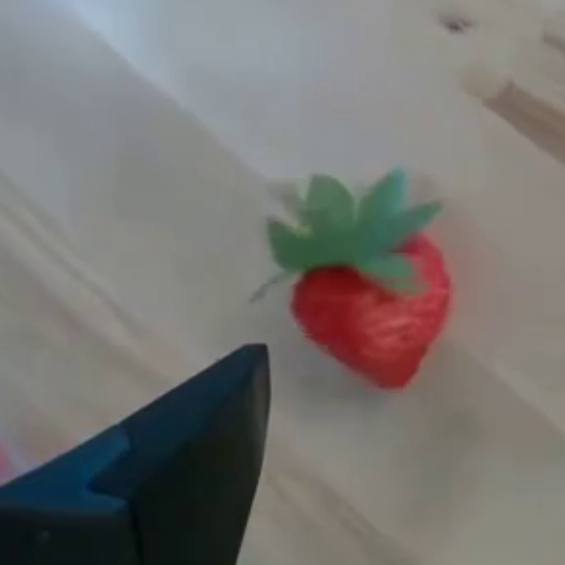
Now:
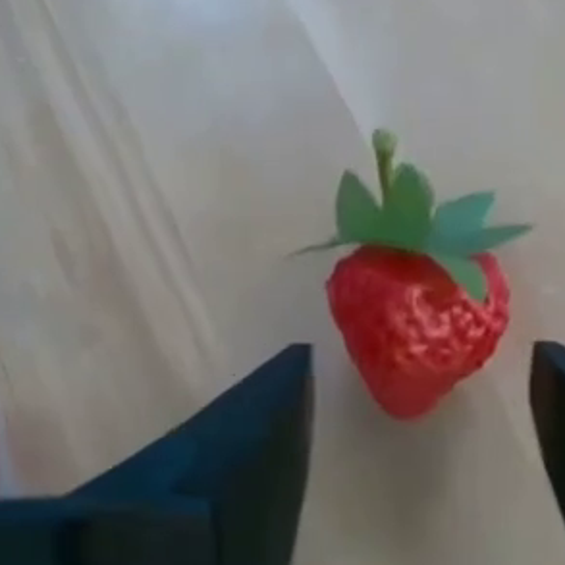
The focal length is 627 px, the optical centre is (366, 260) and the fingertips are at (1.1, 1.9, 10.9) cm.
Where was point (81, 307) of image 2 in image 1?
[36, 338]
